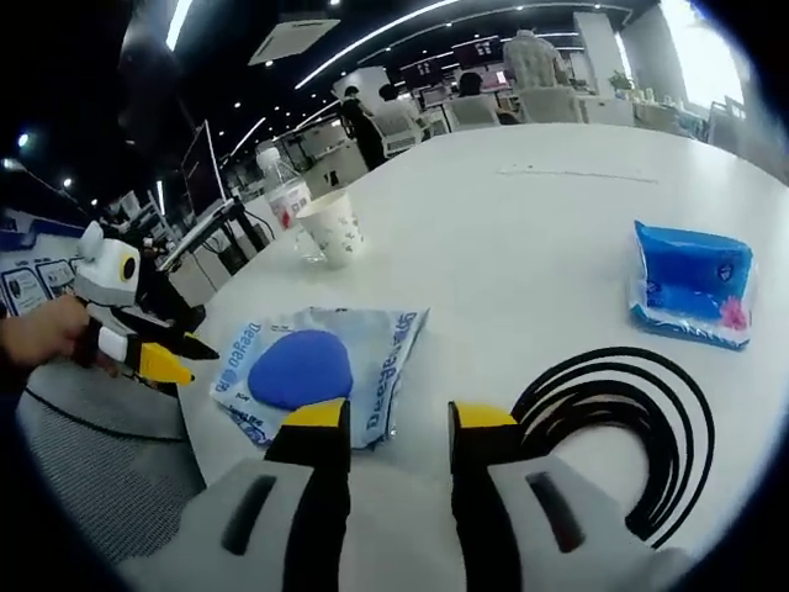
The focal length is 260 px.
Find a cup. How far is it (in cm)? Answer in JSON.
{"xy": [329, 221], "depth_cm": 28.2}
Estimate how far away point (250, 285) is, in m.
0.406
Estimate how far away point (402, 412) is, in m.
0.147
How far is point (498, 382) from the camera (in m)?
0.139
